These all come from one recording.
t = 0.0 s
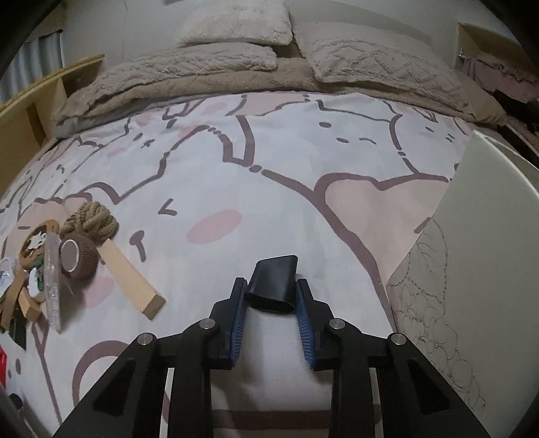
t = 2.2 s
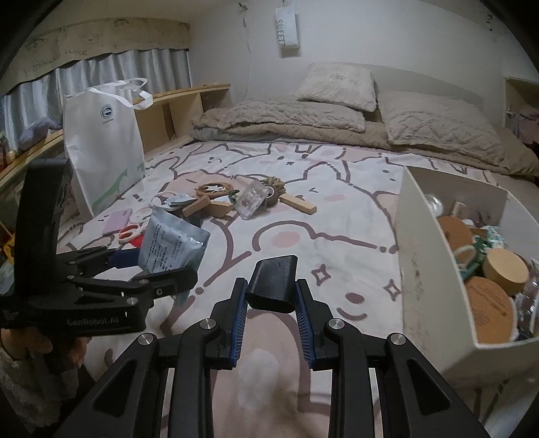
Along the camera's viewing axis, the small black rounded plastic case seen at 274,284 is 10.9 centimetres out.
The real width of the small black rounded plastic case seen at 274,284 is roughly 2.6 centimetres.
